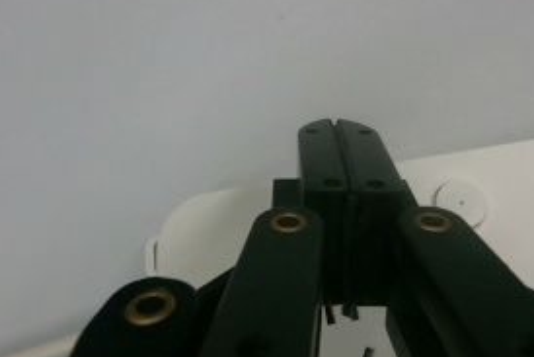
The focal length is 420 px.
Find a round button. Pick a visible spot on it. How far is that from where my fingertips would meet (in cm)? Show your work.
Where the fingertips would meet: at (341, 183), depth ≈ 11.2 cm
Round button: at (460, 201), depth ≈ 12.3 cm
Ahead = object depth - fingertip depth = 12.3 - 11.2 = 1.1 cm
Right of the fingertips ≈ 3.6 cm
Down from the fingertips ≈ 0.6 cm
Straight-line distance = √(ahead² + right² + down²) = √(1.1² + 3.6² + 0.6²) = 3.8 cm
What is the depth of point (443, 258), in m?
0.068
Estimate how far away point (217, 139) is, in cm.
17.1
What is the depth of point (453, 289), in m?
0.061
